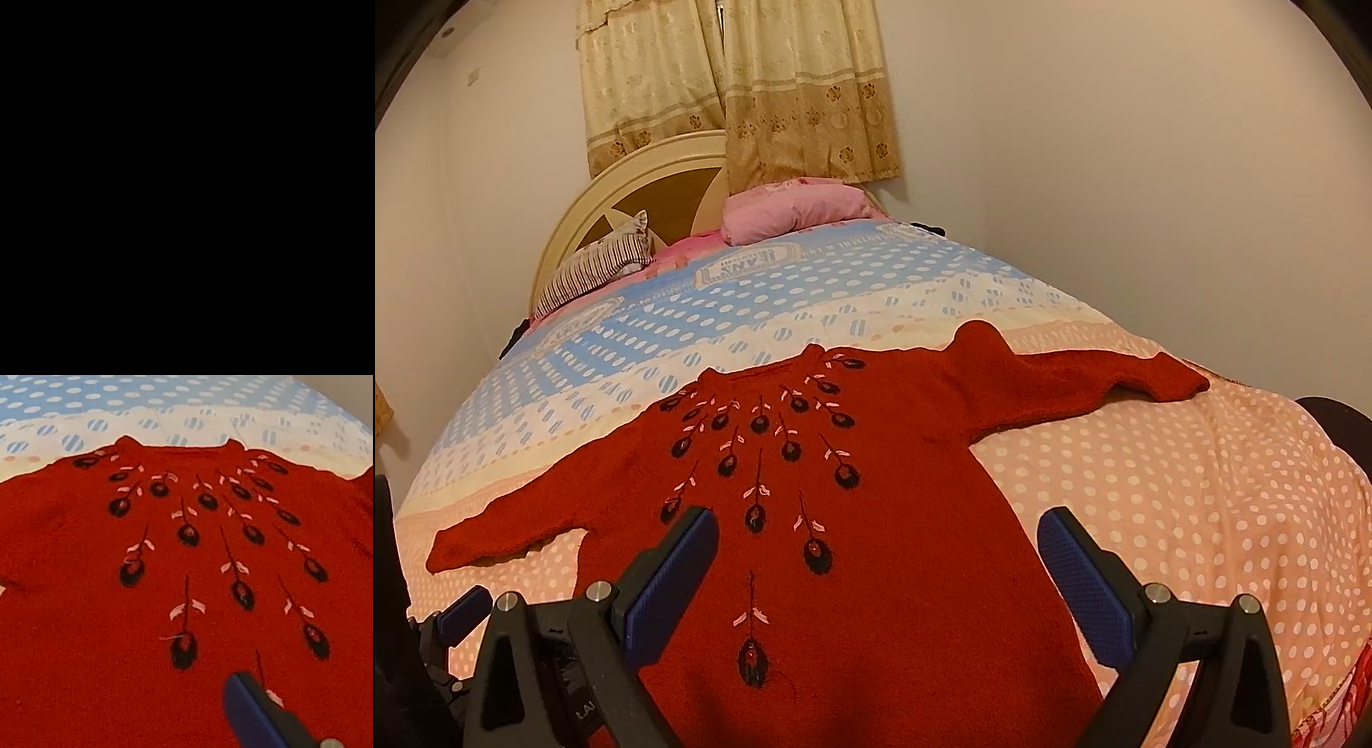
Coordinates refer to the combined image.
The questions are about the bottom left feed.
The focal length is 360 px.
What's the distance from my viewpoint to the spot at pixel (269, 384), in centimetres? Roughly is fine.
Depth: 79 centimetres.
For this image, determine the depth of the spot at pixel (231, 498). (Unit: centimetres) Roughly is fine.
Its depth is about 38 centimetres.
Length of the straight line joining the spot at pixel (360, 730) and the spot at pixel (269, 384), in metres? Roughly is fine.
roughly 0.79 metres
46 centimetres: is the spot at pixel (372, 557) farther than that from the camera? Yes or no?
no
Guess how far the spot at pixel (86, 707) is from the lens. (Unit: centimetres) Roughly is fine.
The spot at pixel (86, 707) sits about 19 centimetres away.
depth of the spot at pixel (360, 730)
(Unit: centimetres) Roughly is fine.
The camera is 20 centimetres from the spot at pixel (360, 730).
